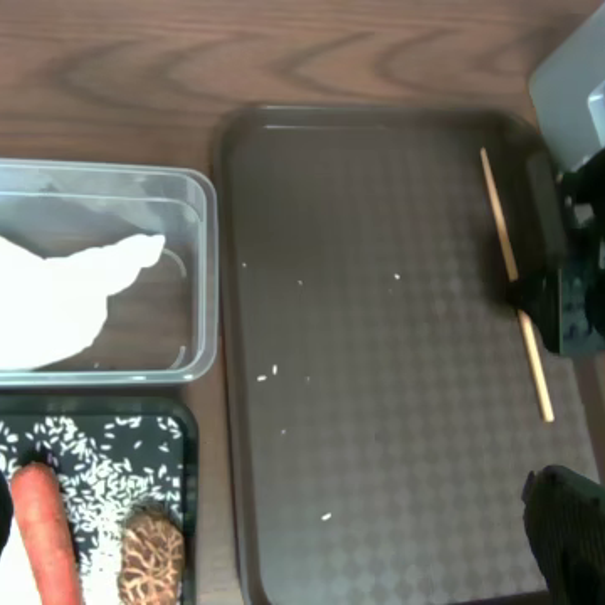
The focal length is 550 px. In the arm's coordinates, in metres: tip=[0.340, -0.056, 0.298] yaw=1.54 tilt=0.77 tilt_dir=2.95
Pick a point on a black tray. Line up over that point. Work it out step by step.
Black tray: pixel (392, 437)
Going straight down, the gripper lands at: (199, 479)
Offset right in the picture ≈ 0.141 m
Offset up in the picture ≈ 0.031 m
Picture right, in the arm's axes = (cos(yaw), sin(yaw)) = (cos(1.54), sin(1.54)) = (0.031, 1.000)
Picture up, in the arm's axes = (-sin(yaw), cos(yaw)) = (-1.000, 0.031)
Move = offset right × picture right + offset up × picture up = 0.141 × (0.031, 1.000) + 0.031 × (-1.000, 0.031) = (-0.027, 0.142) m
Target = tip + move = (0.340, -0.056) + (-0.027, 0.142) = (0.313, 0.086) m
Distance to move = √((-0.027)² + 0.142²) = 0.145 m
Already lined up (within 0.02 m)? 0.145 ≥ 0.02, so no
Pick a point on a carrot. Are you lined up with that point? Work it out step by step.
Carrot: pixel (34, 486)
Going straight down, the gripper lands at: (199, 479)
Offset right in the picture ≈ -0.103 m
Offset up in the picture ≈ -0.005 m
Picture right, in the arm's axes = (cos(yaw), sin(yaw)) = (cos(1.54), sin(1.54)) = (0.031, 1.000)
Picture up, in the arm's axes = (-sin(yaw), cos(yaw)) = (-1.000, 0.031)
Move = offset right × picture right + offset up × picture up = -0.103 × (0.031, 1.000) + (-0.005) × (-1.000, 0.031) = (0.002, -0.103) m
Target = tip + move = (0.340, -0.056) + (0.002, -0.103) = (0.342, -0.159) m
Distance to move = √(0.002² + (-0.103)²) = 0.103 m
Lined up (within 0.02 m)? 0.103 ≥ 0.02, so no
